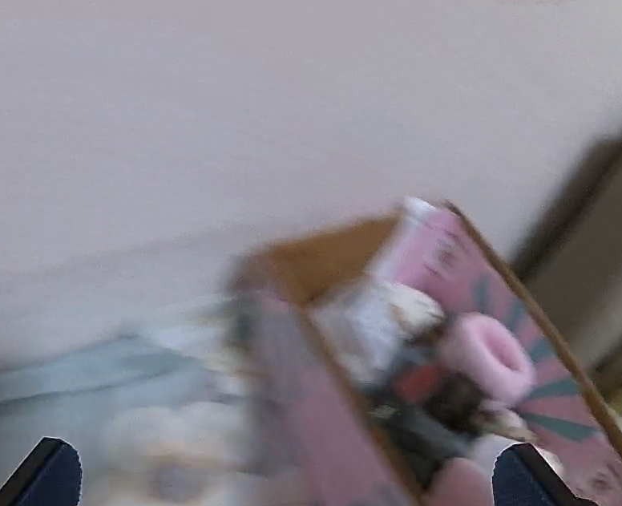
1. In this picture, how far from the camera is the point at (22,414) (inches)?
11.7 inches
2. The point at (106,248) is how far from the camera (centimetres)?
28.4 centimetres
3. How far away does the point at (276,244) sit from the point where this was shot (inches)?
13.5 inches
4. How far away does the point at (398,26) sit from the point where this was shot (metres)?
0.263 metres
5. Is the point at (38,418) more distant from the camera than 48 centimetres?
Nope
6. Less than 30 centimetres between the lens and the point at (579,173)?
Nope
